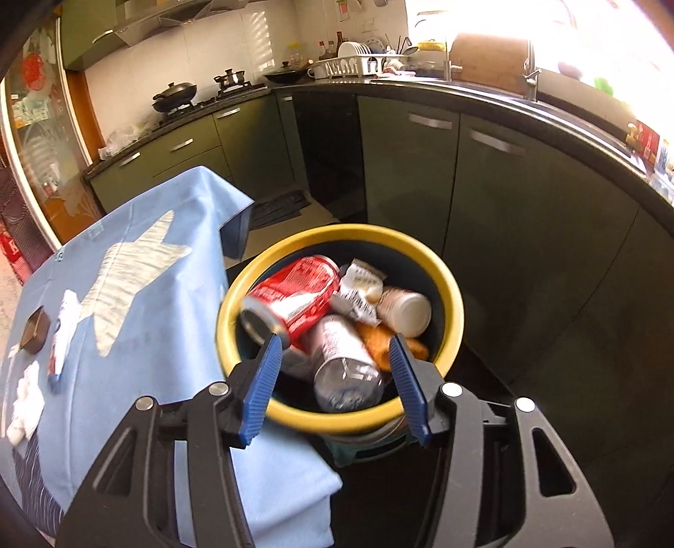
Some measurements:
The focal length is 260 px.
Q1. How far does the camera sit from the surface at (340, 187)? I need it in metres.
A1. 1.135

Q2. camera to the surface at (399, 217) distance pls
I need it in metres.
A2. 0.835

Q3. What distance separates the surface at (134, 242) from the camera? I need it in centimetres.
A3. 28.8

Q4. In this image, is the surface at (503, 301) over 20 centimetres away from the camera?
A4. Yes

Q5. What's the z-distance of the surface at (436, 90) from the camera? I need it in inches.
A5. 17.0

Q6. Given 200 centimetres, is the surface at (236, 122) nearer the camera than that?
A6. Yes

